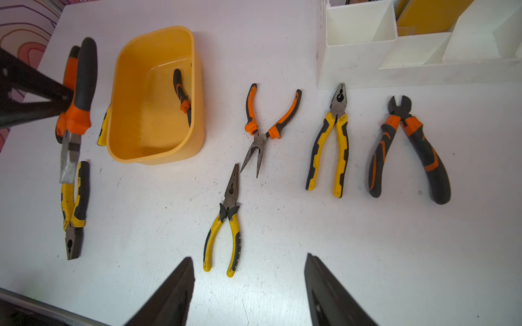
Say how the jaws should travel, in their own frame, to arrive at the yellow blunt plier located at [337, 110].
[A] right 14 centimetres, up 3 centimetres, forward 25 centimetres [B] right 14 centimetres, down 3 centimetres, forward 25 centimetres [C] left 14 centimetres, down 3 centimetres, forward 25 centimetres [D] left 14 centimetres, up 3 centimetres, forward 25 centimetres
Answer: [A]
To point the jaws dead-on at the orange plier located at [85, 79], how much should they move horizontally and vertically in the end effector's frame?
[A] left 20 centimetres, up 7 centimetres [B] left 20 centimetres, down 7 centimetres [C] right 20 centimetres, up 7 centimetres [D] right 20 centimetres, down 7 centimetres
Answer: [A]
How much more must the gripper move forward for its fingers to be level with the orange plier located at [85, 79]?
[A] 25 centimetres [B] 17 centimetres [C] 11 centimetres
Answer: [B]
